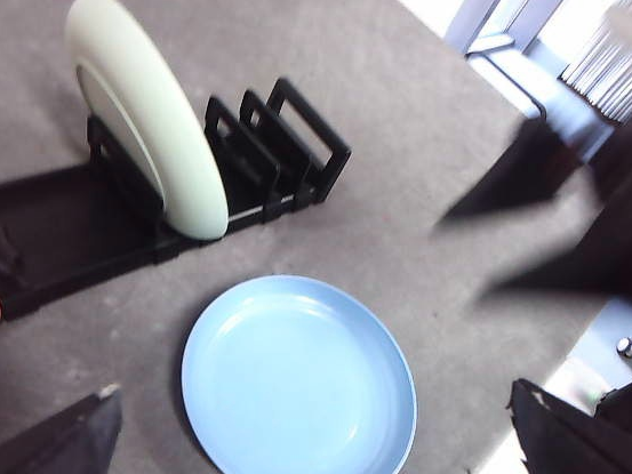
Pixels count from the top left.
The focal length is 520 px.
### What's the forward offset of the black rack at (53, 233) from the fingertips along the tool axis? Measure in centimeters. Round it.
Around 31 centimeters

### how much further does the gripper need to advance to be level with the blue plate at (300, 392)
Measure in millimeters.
Around 269 millimeters

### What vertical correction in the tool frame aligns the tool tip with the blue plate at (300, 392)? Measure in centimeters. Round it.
Down: 18 centimeters

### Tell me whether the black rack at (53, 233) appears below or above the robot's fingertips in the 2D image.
Above

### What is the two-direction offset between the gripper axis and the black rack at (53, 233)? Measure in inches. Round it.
Left: 9 inches, down: 2 inches

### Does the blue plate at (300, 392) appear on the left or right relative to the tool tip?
Left

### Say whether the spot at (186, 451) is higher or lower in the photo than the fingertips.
Lower

